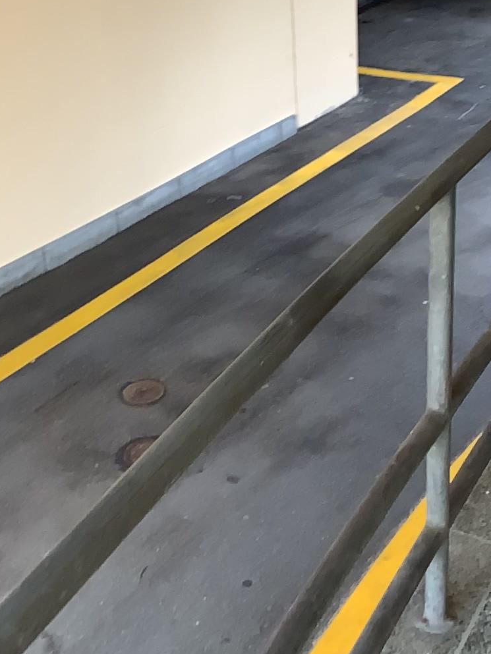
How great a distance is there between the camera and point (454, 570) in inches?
88.6

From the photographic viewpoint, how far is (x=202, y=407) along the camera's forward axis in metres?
1.03

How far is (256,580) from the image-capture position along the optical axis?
3.58 meters

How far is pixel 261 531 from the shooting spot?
3783 millimetres

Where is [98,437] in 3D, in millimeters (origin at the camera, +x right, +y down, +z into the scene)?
(-610, 454, 4411)

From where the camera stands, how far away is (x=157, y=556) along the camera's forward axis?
3.72 metres

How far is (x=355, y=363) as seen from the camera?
4.68m

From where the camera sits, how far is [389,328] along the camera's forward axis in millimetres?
4973

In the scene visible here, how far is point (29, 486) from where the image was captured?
415 centimetres

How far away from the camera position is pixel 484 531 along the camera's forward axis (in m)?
2.36

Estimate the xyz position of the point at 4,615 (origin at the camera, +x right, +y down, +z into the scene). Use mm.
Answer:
(-184, 219, 824)
